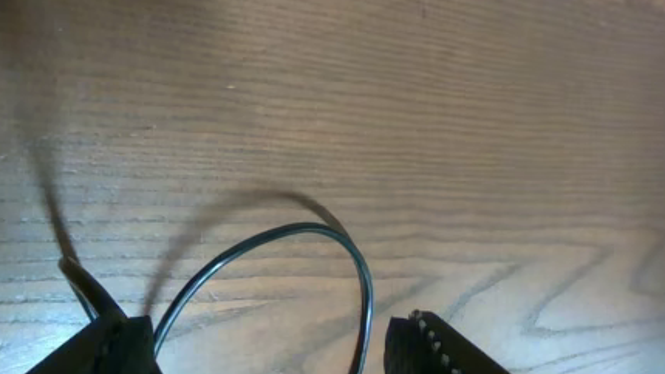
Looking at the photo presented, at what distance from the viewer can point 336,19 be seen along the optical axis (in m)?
0.232

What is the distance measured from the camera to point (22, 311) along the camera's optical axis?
17.1cm

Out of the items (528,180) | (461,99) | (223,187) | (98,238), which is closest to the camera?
(98,238)

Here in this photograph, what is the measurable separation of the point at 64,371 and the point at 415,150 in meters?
0.227

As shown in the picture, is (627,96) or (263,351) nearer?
(263,351)

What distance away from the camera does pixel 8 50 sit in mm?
155

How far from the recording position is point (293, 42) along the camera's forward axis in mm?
220

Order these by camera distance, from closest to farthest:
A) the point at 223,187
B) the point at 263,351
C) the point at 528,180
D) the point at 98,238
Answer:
the point at 98,238 < the point at 223,187 < the point at 263,351 < the point at 528,180

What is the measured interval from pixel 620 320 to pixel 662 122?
16.3cm

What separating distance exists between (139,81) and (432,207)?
0.571ft

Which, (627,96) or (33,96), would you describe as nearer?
(33,96)

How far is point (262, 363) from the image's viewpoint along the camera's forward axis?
237 millimetres

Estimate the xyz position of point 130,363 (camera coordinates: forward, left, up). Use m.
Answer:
(0.093, 0.038, -0.034)

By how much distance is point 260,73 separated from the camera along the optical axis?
0.699 feet

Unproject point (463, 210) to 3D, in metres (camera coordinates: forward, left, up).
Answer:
(0.304, -0.075, -0.013)

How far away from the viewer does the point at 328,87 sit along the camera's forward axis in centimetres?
23.5

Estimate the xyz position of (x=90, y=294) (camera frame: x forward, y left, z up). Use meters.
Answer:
(0.183, 0.092, -0.041)

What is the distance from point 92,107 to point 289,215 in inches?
3.92

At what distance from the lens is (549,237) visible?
0.361 meters

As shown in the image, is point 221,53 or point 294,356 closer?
point 221,53

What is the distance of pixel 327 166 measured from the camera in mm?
242

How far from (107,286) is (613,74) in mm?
363

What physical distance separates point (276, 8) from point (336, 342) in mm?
166
